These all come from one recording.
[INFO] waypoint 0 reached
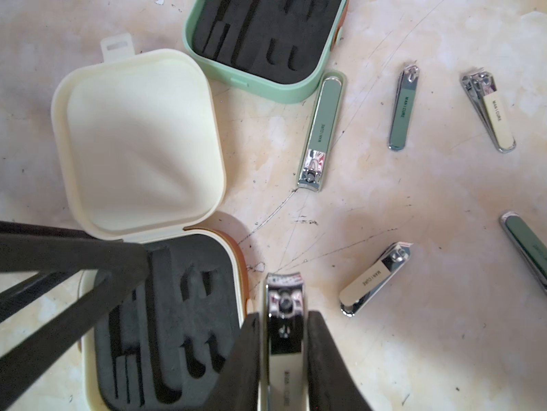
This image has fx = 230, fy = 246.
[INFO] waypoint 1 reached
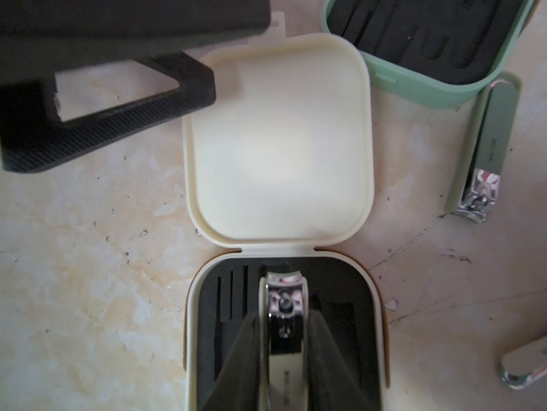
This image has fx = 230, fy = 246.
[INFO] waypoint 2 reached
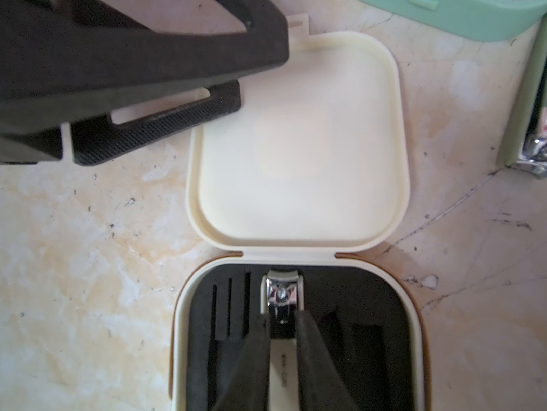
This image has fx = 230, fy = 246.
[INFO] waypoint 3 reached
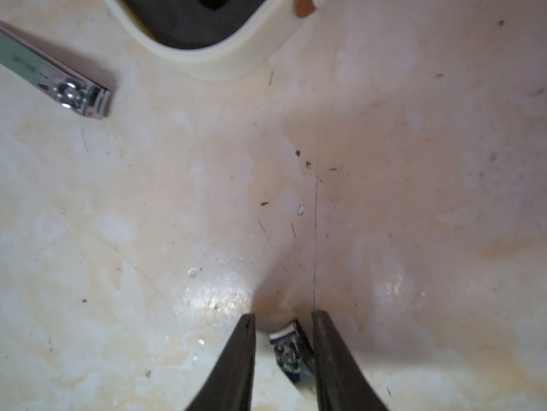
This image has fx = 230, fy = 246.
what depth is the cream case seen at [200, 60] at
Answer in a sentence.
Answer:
The cream case seen at [200, 60] appears at a camera distance of 7.0 cm.
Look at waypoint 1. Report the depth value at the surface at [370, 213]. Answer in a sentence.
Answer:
The picture puts the surface at [370, 213] at a depth of 14.0 cm.
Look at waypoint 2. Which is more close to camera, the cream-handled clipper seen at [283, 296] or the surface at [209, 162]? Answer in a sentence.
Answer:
Comparing the cream-handled clipper seen at [283, 296] and the surface at [209, 162], the smaller distance from the camera belongs to the cream-handled clipper seen at [283, 296].
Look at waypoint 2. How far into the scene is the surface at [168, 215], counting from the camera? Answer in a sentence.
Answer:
The distance between the camera and the surface at [168, 215] comes out to 13.7 cm.
